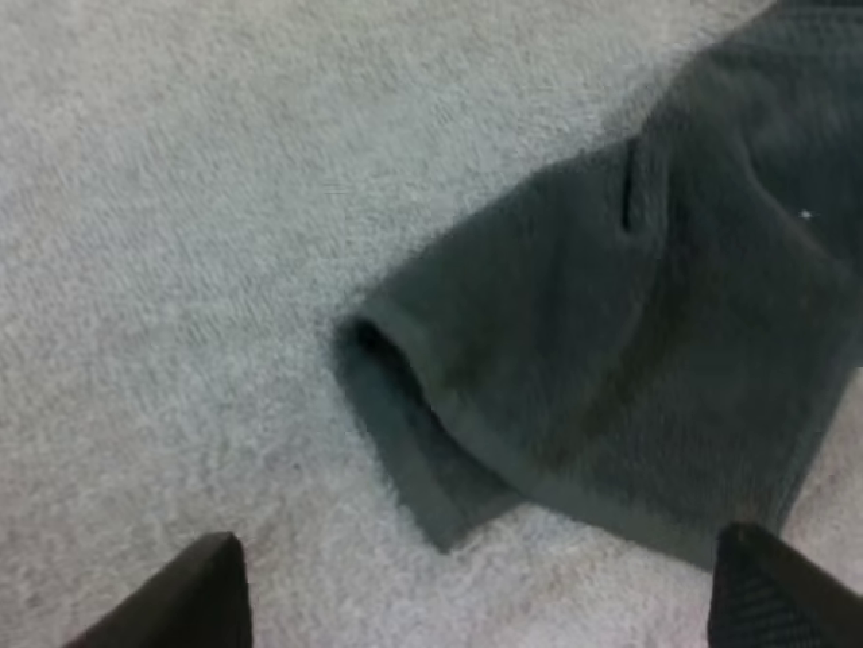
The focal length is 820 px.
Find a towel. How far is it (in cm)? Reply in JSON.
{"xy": [622, 351], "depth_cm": 27.1}
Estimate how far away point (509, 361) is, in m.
0.259
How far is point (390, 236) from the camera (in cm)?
28.2
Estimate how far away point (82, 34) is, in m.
0.267
